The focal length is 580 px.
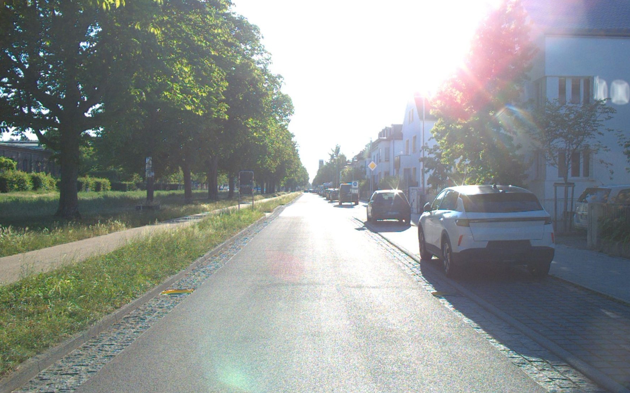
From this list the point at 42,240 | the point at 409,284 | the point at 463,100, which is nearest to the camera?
the point at 409,284

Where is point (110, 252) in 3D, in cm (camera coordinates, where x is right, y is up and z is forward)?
(-432, -113, 1227)

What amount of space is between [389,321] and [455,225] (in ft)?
12.7

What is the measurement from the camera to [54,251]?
12.7m

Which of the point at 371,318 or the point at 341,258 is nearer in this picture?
the point at 371,318

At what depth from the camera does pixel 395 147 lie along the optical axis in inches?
2810

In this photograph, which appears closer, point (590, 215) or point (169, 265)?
point (169, 265)

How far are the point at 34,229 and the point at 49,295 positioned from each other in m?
9.53

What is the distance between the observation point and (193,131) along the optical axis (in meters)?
34.6

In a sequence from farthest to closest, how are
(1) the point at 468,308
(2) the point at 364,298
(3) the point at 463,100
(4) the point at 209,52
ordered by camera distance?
(3) the point at 463,100
(4) the point at 209,52
(2) the point at 364,298
(1) the point at 468,308

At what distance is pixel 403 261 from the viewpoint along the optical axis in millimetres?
13233

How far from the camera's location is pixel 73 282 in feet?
27.1

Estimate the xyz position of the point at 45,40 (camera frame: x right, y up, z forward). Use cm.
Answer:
(-629, 349, 1349)

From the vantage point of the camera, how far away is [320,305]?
26.1ft

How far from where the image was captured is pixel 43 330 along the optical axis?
586cm

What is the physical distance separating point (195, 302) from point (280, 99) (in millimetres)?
39478

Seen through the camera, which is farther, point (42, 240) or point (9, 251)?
point (42, 240)

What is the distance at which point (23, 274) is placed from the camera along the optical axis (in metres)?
9.58

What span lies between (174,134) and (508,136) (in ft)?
55.1

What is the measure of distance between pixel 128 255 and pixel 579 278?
27.2 ft

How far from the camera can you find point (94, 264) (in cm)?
974

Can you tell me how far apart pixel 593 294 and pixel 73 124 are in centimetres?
1586

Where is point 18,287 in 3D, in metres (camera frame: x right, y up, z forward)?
(-3.91, -1.14, 7.69)
